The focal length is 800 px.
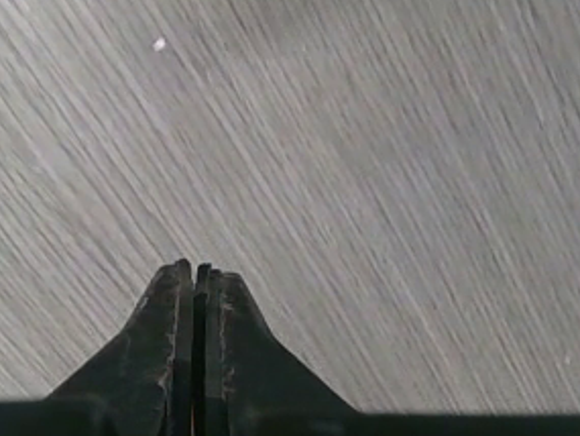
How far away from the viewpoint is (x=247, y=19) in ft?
0.651

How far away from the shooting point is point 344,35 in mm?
202

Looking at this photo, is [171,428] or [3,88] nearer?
[171,428]

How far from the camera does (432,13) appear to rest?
0.659 ft

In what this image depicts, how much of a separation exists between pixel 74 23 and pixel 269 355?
128mm

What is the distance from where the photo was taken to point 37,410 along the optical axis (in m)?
0.034

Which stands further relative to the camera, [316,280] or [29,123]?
[316,280]

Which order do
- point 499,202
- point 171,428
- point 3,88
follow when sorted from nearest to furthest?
point 171,428
point 3,88
point 499,202

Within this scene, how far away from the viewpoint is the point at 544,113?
21.7 centimetres

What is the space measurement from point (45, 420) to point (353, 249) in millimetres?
202

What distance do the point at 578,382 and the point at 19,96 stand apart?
0.194m

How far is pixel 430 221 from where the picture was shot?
0.231 meters

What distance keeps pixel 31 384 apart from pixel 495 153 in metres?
0.159

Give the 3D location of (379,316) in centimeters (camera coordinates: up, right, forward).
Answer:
(-3.0, 2.7, 24.7)

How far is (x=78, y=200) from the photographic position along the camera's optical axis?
0.221m

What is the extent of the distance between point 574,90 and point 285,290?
0.318 ft

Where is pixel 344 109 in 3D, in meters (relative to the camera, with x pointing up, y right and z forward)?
(0.029, 0.014, 0.212)

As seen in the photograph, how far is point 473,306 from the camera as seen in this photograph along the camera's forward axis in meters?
0.248

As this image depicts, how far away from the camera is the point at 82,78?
0.203 metres

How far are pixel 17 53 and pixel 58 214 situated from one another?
0.048 meters

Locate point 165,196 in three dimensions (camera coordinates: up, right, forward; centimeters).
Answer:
(0.6, -3.5, 22.2)

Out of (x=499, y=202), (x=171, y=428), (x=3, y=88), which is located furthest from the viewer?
(x=499, y=202)

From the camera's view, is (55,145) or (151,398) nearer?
(151,398)
